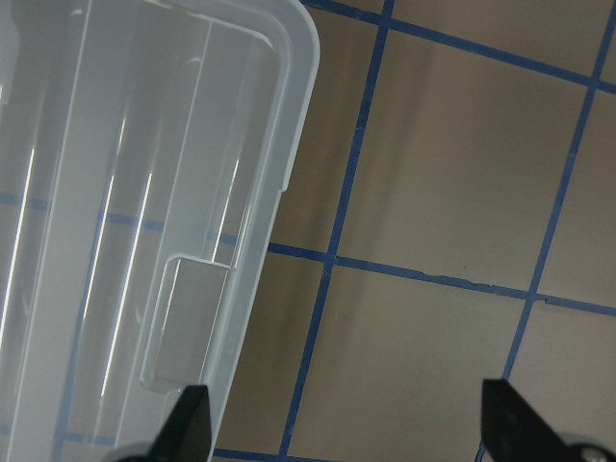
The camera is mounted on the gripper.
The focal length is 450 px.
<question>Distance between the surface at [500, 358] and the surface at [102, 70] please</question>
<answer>51.8 cm</answer>
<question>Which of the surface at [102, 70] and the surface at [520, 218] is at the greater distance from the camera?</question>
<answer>The surface at [520, 218]</answer>
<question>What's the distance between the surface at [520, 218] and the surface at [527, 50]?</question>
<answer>17.4 cm</answer>
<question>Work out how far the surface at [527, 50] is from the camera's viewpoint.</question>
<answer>45.4 cm</answer>
